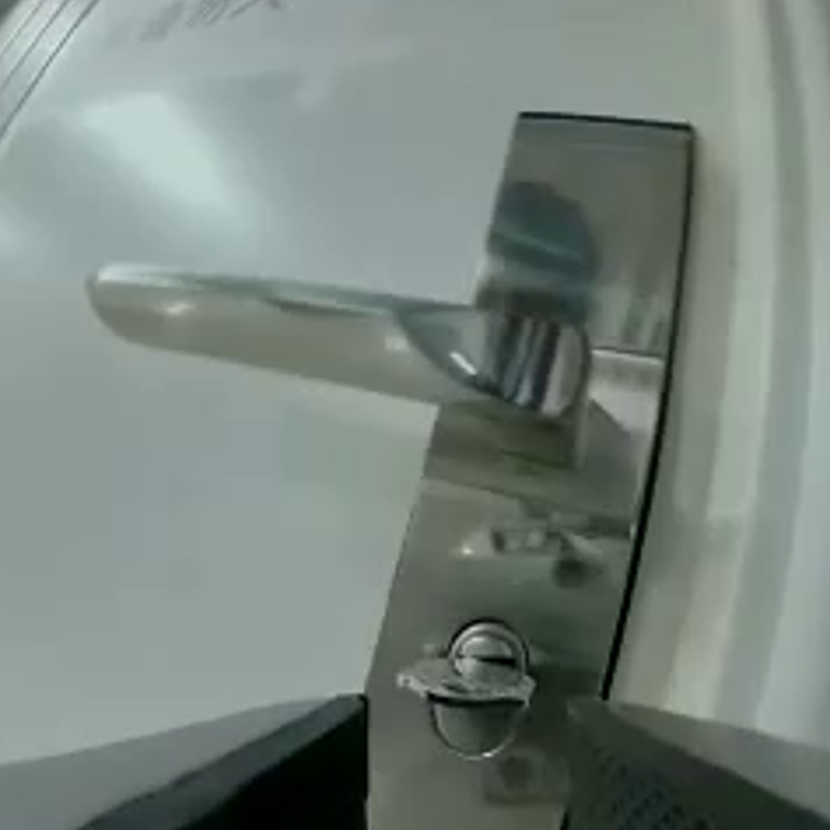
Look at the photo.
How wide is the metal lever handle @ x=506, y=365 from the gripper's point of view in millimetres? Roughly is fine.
19 millimeters
